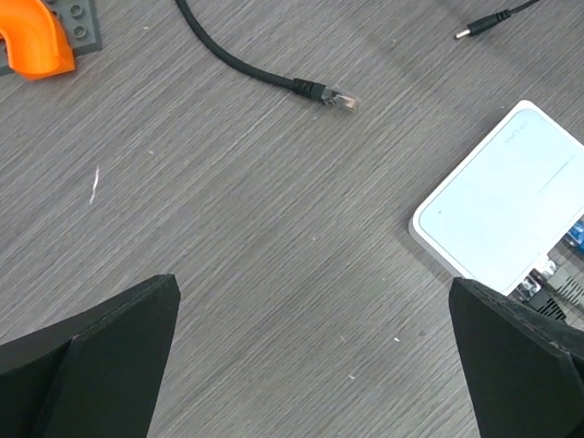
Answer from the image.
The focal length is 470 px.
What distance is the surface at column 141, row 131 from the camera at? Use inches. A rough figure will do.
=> approx. 12 inches
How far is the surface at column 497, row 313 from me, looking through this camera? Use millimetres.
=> approx. 109 millimetres
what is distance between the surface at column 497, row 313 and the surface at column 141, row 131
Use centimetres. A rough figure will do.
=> approx. 27 centimetres
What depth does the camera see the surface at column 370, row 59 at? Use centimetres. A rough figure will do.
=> approx. 31 centimetres
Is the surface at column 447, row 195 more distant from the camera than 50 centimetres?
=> no
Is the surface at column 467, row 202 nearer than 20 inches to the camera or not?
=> yes
